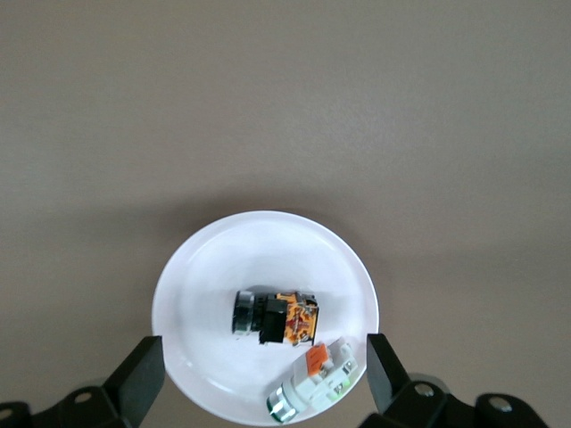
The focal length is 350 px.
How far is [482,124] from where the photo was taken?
0.28m

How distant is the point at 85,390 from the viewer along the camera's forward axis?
105mm

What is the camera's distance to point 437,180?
29.1 cm

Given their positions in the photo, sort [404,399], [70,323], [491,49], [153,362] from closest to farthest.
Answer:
[404,399]
[153,362]
[491,49]
[70,323]

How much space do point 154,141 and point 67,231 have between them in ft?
0.36

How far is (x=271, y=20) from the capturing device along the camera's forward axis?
10.78 inches

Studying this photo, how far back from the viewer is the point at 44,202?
29.1cm

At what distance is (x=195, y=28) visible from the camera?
0.900 ft

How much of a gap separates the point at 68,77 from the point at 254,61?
0.15 meters

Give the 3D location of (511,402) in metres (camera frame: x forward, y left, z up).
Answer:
(0.094, -0.062, -0.051)

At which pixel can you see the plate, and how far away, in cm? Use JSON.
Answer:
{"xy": [204, 286], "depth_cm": 29.8}

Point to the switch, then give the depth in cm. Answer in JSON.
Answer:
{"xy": [277, 316], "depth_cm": 27.3}

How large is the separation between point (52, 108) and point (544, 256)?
437 millimetres

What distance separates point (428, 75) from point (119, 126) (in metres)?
0.26

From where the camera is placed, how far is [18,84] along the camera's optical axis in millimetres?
279

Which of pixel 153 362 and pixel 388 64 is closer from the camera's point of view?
pixel 153 362

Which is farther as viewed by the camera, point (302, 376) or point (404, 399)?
point (302, 376)

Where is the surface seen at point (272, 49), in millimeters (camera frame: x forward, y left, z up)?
(277, 12, 134)

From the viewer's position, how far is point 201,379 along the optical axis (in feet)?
0.99
